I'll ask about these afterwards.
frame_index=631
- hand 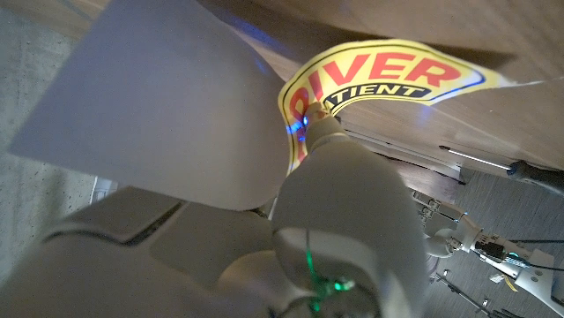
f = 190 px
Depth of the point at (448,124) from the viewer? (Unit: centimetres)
23 centimetres
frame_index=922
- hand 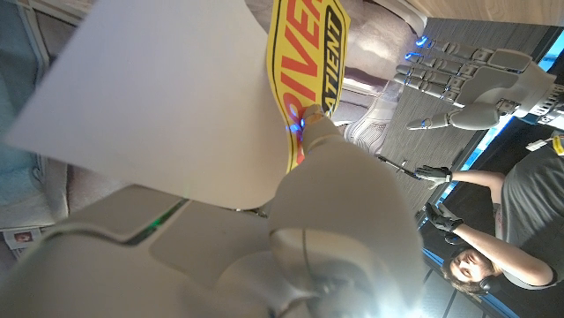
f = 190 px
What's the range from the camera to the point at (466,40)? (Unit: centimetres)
150 centimetres
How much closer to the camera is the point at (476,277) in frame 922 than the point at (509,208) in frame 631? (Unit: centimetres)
33 centimetres
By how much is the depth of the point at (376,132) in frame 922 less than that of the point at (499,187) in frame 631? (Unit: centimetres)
60 centimetres
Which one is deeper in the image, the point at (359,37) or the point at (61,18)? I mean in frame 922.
The point at (359,37)
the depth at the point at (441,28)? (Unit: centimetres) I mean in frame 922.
159 centimetres
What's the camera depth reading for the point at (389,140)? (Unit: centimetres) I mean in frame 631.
66 centimetres
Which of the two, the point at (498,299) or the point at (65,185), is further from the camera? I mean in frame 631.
The point at (498,299)
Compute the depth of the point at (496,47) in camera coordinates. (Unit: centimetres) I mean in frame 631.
8 centimetres
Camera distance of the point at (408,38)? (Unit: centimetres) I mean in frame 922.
72 centimetres
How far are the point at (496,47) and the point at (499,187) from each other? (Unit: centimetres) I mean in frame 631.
233 centimetres
